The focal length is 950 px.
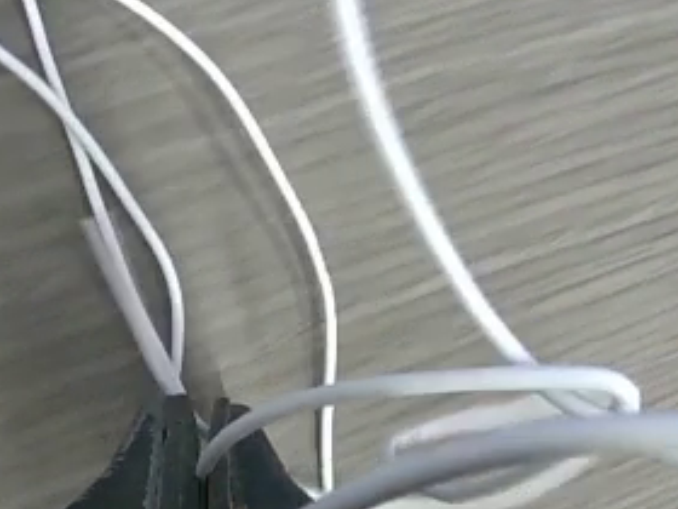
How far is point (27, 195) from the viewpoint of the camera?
0.142 m

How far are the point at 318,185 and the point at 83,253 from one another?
41 mm

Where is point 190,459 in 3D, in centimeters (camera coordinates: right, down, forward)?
(-1.9, 2.6, 11.9)

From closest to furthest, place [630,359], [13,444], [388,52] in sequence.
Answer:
[13,444] → [388,52] → [630,359]

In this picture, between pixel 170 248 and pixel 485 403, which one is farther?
pixel 485 403

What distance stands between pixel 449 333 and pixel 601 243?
3.5 centimetres

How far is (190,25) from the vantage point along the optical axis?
151 millimetres

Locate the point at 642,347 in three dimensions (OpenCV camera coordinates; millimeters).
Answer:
(57, 18, 188)

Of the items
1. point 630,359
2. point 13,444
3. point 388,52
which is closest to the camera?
point 13,444

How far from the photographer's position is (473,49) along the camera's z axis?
17.1cm

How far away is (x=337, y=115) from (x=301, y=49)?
0.012 meters

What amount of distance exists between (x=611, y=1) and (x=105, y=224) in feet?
0.330

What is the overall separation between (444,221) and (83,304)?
2.53 inches

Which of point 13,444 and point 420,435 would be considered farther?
point 420,435

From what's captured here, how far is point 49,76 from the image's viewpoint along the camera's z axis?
143 millimetres

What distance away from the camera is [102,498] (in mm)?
98

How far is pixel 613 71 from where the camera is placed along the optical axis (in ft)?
0.598

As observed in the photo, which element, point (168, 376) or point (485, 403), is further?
point (485, 403)

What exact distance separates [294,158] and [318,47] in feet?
0.062

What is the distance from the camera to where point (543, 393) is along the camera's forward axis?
190 mm

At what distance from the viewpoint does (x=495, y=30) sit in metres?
0.172

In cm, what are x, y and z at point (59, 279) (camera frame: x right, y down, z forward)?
(-4.4, 0.4, 14.5)

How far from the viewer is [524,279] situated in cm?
17.7
